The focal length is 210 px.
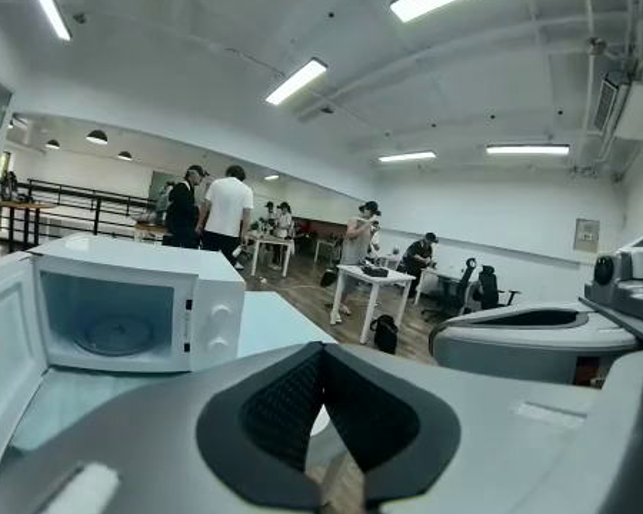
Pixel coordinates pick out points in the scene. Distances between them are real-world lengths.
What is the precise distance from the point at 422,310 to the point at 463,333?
158.30 inches

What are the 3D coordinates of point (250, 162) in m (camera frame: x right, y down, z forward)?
(-1.358, -1.802, 3.762)

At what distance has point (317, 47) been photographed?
2124 mm

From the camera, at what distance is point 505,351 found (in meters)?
0.076

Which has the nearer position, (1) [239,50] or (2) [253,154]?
(1) [239,50]

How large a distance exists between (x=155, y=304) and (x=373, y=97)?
153.48 inches

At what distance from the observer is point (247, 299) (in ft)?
3.276

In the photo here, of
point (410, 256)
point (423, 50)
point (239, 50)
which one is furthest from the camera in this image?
point (410, 256)

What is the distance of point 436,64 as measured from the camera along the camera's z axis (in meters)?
1.855

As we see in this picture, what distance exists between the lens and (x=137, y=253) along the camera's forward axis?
0.410 meters

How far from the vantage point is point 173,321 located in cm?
38.0

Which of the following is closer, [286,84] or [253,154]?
[286,84]

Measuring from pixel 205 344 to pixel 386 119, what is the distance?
4377mm

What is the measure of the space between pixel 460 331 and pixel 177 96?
14.476 ft

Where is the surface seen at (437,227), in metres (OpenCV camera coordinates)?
(2.631, -0.632, 4.484)

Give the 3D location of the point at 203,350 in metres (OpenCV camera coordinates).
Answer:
(-0.239, 0.195, 0.396)

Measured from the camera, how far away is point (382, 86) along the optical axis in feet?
8.309

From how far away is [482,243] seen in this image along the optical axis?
3776mm

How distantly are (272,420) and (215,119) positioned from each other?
4.333 m

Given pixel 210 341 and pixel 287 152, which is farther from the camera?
pixel 287 152

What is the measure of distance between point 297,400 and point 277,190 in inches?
219.04

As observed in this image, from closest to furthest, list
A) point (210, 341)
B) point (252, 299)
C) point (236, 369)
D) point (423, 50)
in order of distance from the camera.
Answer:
point (236, 369) → point (210, 341) → point (252, 299) → point (423, 50)

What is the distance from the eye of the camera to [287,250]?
431.4cm
